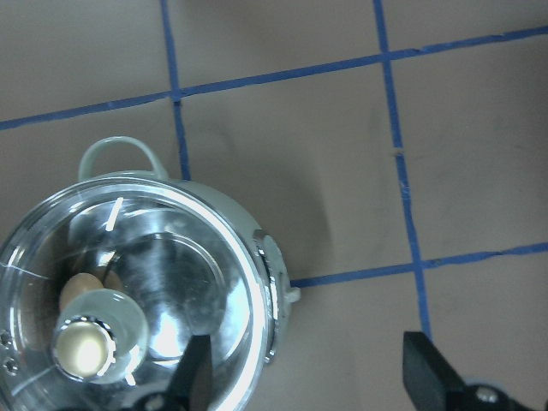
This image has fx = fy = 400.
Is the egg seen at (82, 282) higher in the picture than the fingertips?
yes
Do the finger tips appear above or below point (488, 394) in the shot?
above
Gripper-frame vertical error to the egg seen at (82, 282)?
4.0 centimeters down
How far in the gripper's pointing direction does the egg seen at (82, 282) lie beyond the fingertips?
23.0 centimeters
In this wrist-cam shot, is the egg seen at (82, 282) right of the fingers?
no
